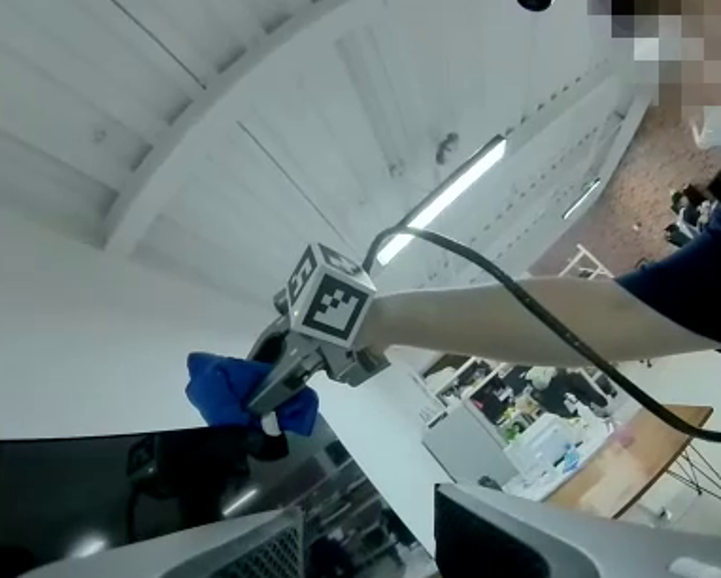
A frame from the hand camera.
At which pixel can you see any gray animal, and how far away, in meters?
Gray animal not visible.
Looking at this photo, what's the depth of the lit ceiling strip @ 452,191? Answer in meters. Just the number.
1.81
